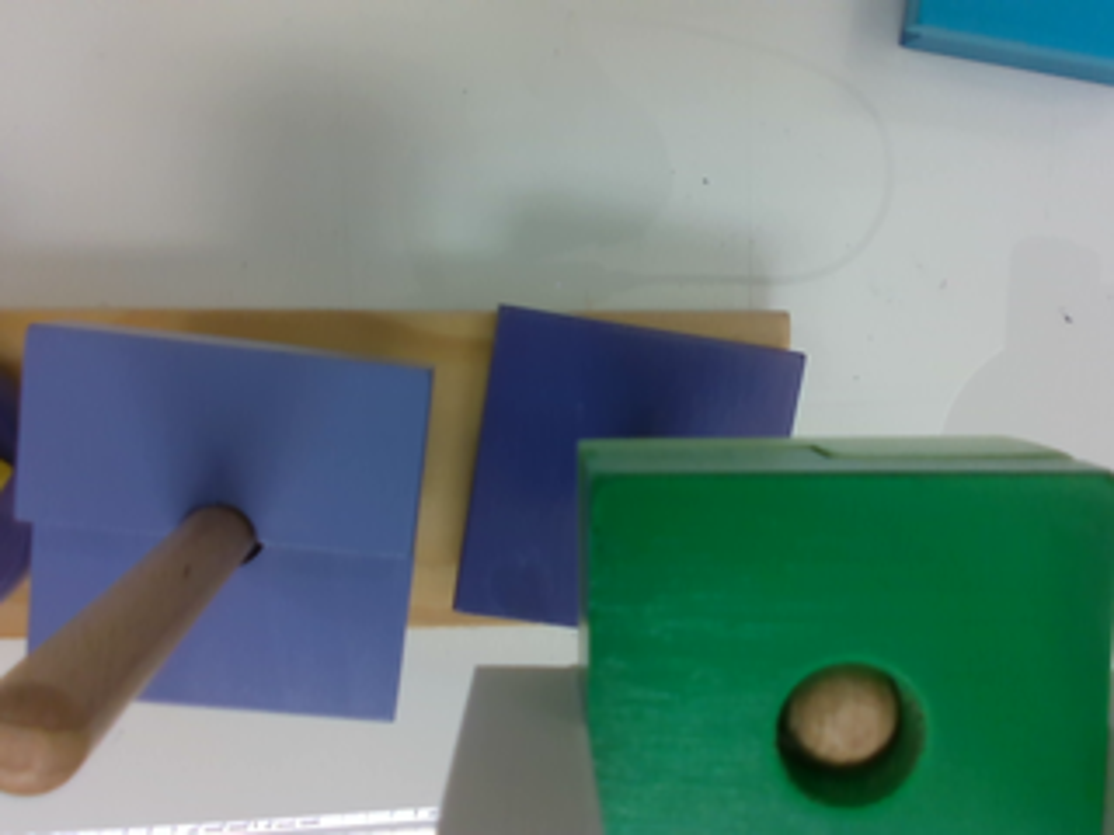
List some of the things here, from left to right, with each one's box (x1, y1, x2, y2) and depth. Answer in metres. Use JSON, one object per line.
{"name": "blue block", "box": [17, 327, 432, 720], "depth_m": 0.205}
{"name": "blue block", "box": [456, 306, 804, 626], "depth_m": 0.267}

